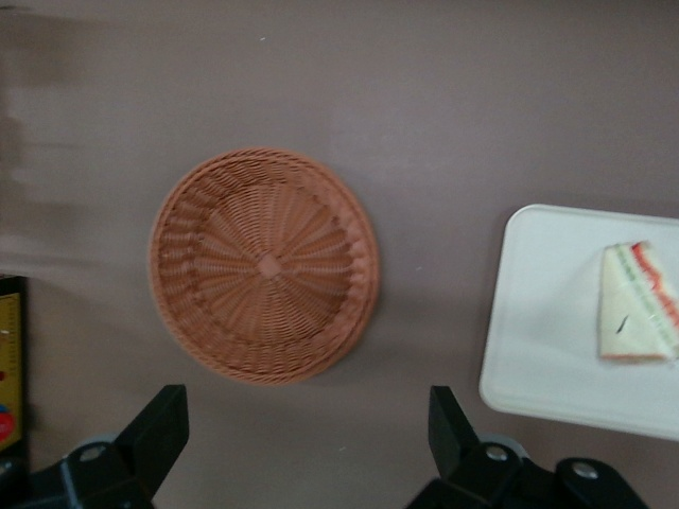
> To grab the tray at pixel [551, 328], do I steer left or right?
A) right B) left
A)
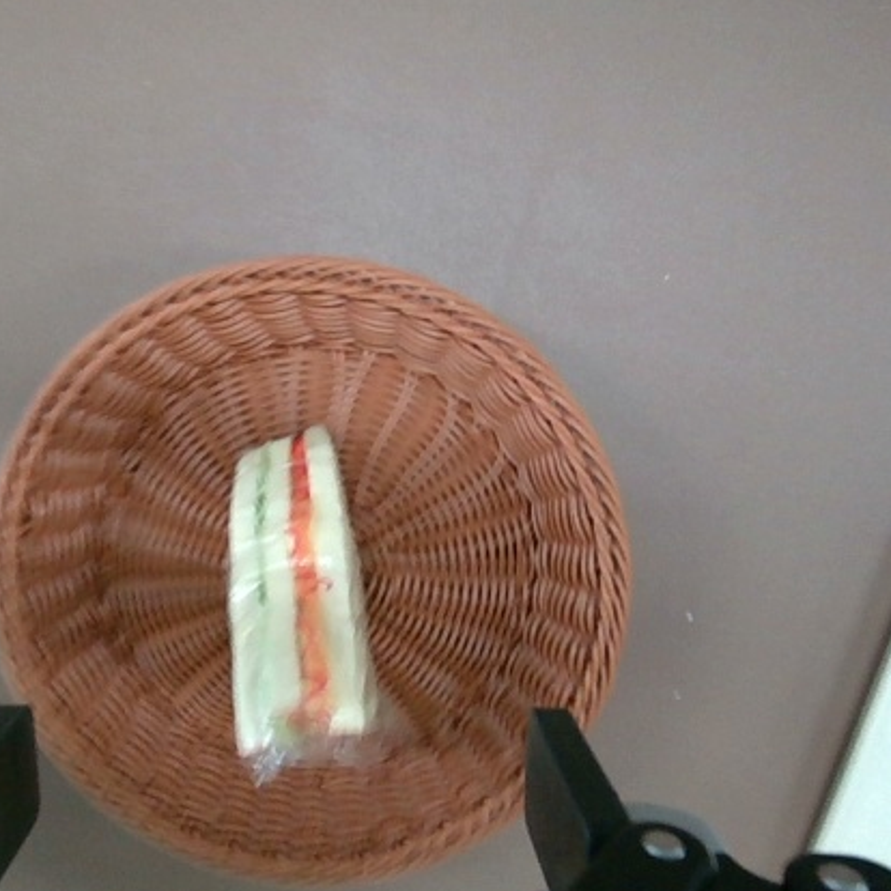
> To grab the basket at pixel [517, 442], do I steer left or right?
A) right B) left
A)
